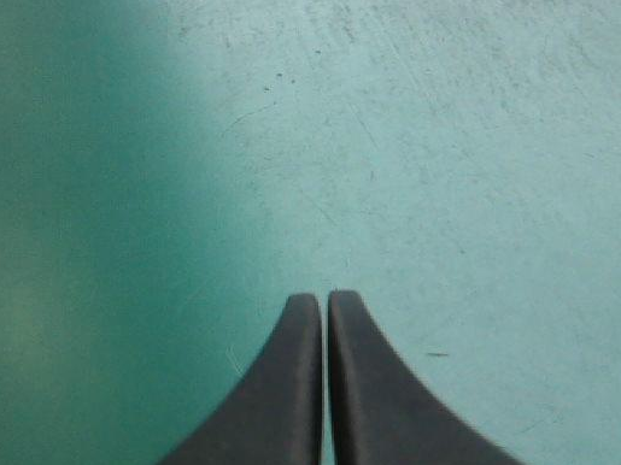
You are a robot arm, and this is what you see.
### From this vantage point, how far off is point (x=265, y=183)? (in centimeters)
32.0 cm

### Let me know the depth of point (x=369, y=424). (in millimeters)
75 mm

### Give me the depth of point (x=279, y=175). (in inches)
12.7 in

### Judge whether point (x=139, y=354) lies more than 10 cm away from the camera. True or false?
True

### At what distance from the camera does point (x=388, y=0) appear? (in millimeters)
385 mm

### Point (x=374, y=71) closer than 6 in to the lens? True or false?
False

